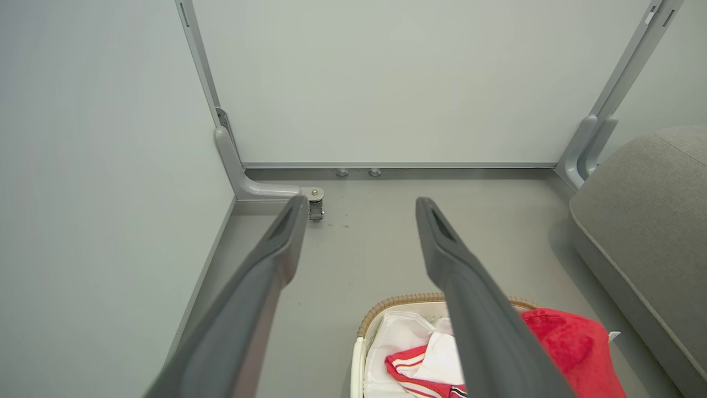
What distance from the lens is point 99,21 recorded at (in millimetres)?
262

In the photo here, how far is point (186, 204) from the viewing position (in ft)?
1.44

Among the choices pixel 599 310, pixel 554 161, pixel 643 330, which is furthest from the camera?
pixel 554 161

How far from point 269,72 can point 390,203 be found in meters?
0.45

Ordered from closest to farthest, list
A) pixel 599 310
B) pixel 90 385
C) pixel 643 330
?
pixel 90 385 < pixel 643 330 < pixel 599 310

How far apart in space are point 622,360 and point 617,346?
27 millimetres

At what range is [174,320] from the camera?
39.8cm

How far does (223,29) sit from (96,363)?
56.1 cm

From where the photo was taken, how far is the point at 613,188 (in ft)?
1.60

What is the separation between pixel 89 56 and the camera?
0.832ft

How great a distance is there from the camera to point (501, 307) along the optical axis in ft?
0.21

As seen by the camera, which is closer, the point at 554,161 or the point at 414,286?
the point at 414,286

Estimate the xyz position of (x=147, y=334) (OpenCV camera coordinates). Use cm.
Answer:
(-27.0, 18.9, 34.0)

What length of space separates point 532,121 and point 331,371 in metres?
0.75

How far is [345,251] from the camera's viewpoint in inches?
24.77

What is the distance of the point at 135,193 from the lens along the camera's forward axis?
1.057 feet

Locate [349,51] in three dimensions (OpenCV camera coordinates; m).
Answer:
(-0.009, -0.293, 0.565)

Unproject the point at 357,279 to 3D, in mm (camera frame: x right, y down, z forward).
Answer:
(9, 191, 576)

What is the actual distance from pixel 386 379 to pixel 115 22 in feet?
1.86

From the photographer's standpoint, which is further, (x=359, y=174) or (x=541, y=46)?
(x=359, y=174)

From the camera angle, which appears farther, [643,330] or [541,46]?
[541,46]

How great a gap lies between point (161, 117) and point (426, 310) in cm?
47.5

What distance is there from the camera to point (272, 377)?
43.7cm
